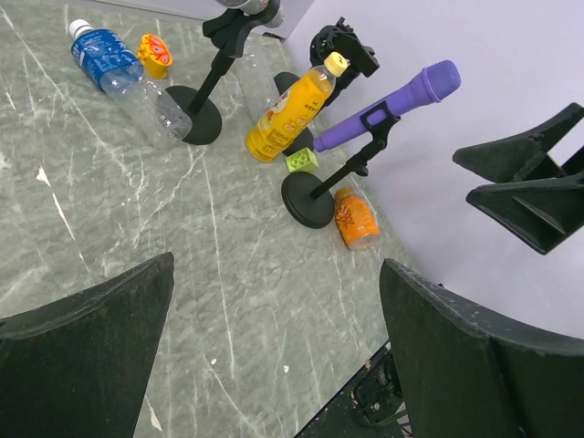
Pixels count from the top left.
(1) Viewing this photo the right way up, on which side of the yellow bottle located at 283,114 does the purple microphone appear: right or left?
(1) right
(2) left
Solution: (1) right
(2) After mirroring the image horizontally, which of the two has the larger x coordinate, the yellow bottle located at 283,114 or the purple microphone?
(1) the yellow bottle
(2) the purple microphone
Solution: (1) the yellow bottle
